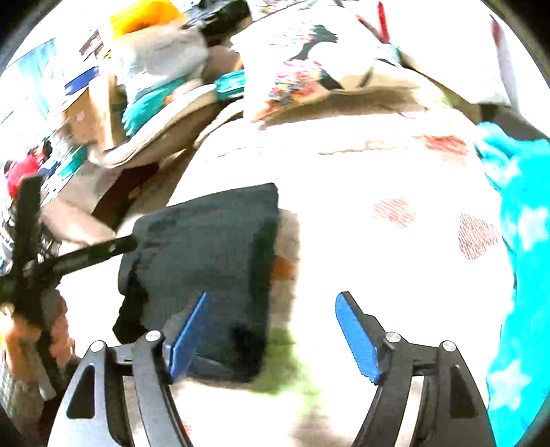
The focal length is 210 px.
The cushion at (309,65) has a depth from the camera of 311 mm.
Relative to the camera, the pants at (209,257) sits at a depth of 173 mm.
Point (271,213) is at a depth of 201 mm.
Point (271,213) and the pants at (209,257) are 72 mm apart.
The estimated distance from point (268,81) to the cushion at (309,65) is 89 mm.
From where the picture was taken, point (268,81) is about 345 mm away.
